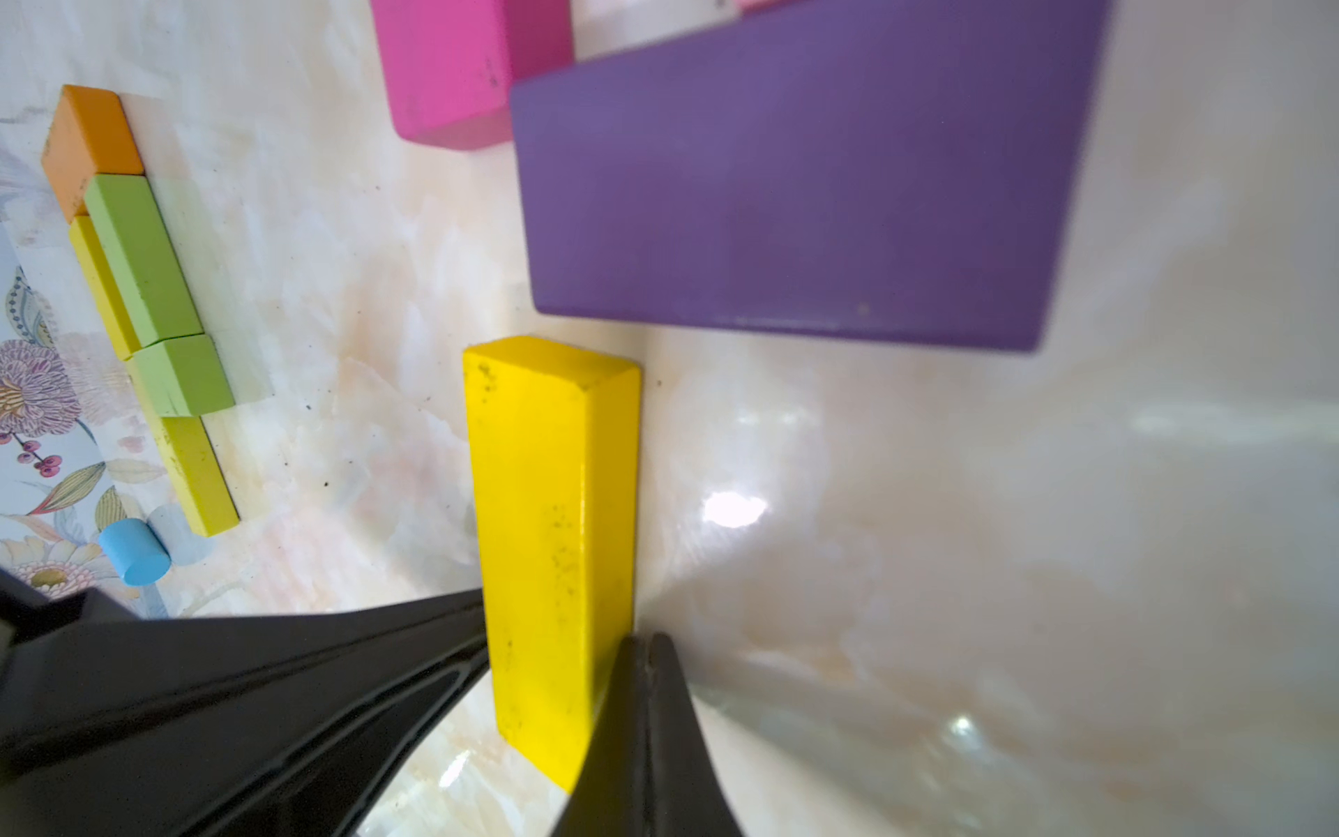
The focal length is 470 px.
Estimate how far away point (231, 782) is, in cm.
7.2
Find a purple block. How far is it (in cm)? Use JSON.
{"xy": [811, 169], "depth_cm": 4.6}
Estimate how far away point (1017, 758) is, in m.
0.06
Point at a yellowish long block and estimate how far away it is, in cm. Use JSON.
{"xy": [178, 434], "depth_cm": 23.0}
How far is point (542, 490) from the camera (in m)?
0.08
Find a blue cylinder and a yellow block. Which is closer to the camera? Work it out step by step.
Blue cylinder: at (137, 553), depth ≈ 38.9 cm
Yellow block: at (551, 396), depth ≈ 7.2 cm
Compare the depths: 7.2 < 38.9
Closer to the camera: yellow block
